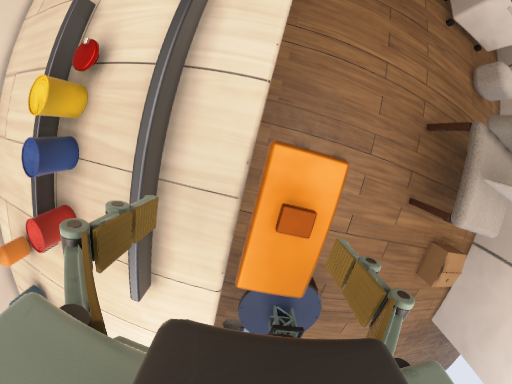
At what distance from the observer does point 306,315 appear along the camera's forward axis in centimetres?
112.1

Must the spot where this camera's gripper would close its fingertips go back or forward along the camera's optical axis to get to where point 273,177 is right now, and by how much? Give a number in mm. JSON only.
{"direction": "forward", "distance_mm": 89}

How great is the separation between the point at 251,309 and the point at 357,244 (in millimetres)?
794

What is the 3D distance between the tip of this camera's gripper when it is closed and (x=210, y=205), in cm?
13.9

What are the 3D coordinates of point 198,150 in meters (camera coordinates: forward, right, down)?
(0.308, -0.085, -0.061)

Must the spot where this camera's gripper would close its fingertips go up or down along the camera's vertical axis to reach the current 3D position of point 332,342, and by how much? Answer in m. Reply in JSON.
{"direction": "up", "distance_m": 0.021}

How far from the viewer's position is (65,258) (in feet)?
0.265

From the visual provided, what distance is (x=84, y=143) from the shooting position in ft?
0.988

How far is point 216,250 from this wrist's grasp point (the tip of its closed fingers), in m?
0.159

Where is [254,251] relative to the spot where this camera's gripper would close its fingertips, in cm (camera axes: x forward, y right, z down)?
(11.2, 0.8, 4.8)

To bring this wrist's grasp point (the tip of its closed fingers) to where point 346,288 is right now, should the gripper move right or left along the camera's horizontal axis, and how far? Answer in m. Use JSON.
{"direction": "right", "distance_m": 0.085}

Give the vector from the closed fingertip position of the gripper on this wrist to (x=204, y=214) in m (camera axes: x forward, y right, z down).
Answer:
(0.127, -0.069, -0.006)

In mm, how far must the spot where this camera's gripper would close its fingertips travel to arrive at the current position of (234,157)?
143

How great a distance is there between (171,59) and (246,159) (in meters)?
0.179

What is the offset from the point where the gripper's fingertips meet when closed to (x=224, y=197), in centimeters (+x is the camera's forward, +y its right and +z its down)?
(12.1, -3.7, -3.2)

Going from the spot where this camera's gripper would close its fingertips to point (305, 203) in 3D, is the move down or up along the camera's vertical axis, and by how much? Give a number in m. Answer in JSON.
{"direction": "up", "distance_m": 0.024}

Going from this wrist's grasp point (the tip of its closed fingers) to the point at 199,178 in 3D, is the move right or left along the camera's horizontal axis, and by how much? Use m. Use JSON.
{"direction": "left", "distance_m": 0.074}

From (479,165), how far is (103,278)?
1552mm

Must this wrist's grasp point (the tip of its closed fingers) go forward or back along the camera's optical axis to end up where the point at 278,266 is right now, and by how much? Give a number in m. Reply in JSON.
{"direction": "forward", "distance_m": 0.117}

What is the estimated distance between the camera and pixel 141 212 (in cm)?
16.0
